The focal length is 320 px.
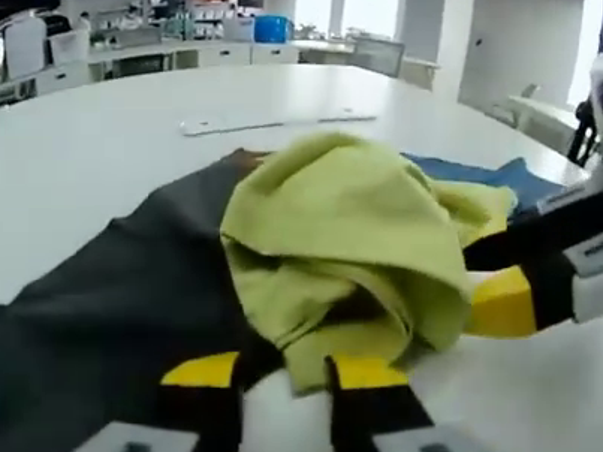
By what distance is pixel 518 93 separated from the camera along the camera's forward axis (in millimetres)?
3605

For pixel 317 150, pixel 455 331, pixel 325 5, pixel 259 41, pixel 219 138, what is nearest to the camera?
pixel 455 331

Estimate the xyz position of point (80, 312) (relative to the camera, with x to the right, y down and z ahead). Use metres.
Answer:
(-0.113, 0.045, 0.128)

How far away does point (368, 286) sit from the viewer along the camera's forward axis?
0.120 m

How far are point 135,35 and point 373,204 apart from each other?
11.935 ft

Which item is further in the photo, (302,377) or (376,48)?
(376,48)

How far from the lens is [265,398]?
0.379 feet

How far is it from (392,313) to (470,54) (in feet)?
18.341

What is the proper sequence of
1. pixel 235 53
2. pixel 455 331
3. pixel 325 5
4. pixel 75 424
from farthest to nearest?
pixel 325 5, pixel 235 53, pixel 455 331, pixel 75 424

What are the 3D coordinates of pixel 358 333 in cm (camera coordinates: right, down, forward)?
(2.5, 4.6, 12.9)

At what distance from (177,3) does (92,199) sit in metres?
6.258

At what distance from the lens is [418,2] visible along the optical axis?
3450 millimetres

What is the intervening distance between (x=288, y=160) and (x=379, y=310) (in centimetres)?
8.9

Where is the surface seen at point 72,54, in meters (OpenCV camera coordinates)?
(-1.535, -1.178, 1.487)

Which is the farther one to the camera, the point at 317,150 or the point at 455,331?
the point at 317,150

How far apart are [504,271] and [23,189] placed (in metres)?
0.390

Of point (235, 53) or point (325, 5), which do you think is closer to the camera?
point (235, 53)

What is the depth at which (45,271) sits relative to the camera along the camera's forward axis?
0.490ft

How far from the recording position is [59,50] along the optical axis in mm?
1400

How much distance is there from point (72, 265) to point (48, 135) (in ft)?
1.135

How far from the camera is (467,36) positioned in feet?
11.724

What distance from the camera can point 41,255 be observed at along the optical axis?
0.526ft

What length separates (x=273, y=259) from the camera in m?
0.152
